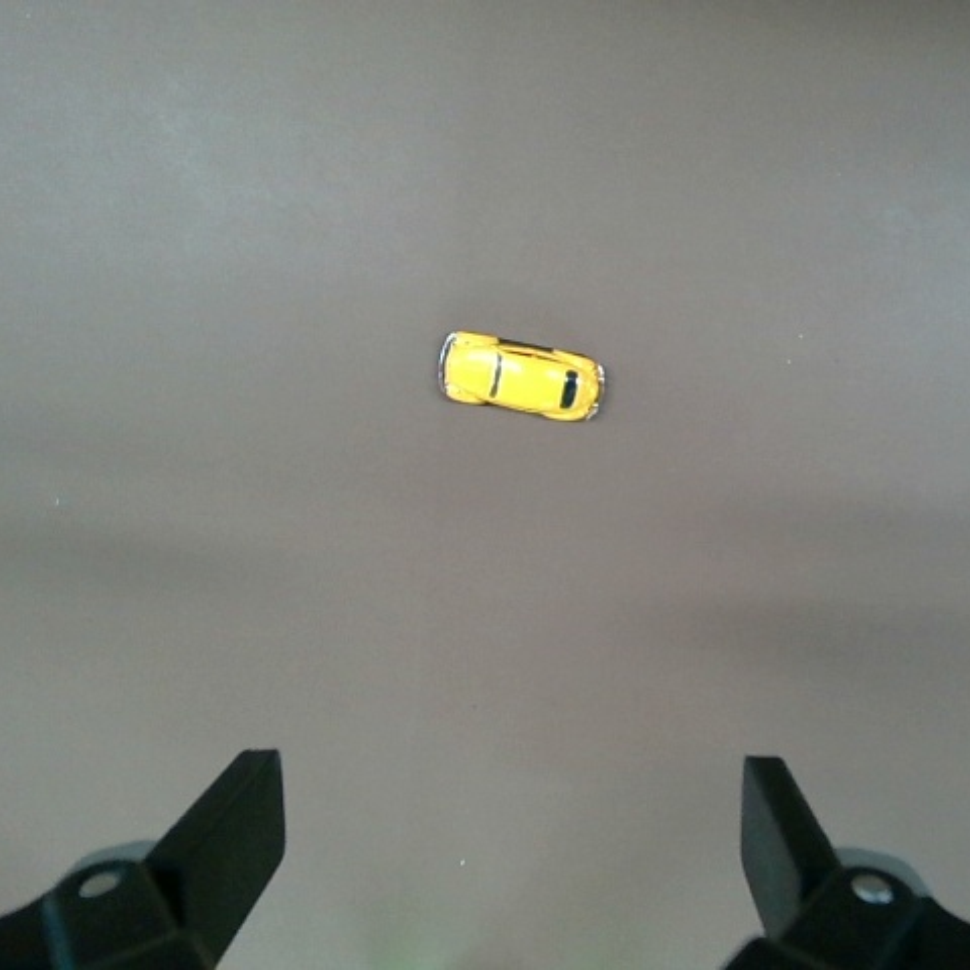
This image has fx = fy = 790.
> In gripper-forward terms, how far away is the yellow beetle car at <532, 378> from the tips?
Estimated 0.369 m.
